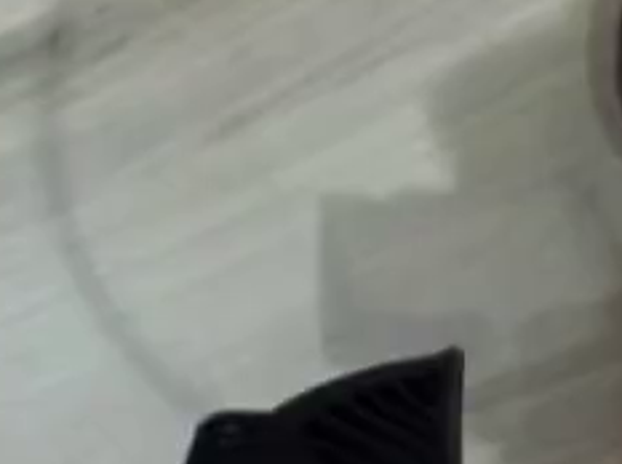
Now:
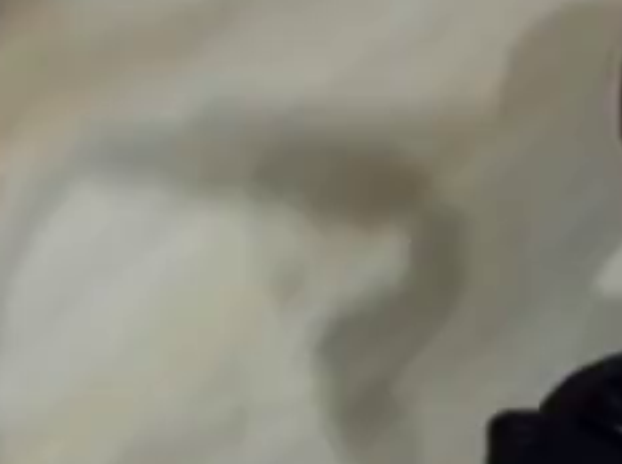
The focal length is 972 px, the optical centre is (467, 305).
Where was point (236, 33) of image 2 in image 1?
out of view
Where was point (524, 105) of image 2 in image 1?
out of view
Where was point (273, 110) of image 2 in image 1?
out of view
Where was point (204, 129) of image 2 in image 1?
out of view
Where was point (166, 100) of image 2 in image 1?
out of view
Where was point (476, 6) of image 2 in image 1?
out of view
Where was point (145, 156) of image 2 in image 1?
out of view
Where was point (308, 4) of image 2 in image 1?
out of view
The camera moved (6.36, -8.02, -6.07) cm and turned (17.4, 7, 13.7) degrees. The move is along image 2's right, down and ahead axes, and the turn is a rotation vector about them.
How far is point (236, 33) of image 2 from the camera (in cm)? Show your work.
In image 1: out of view, so can't triangulate
Depth: about 32.2 cm
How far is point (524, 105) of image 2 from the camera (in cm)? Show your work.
In image 1: out of view, so can't triangulate
Depth: about 33.3 cm
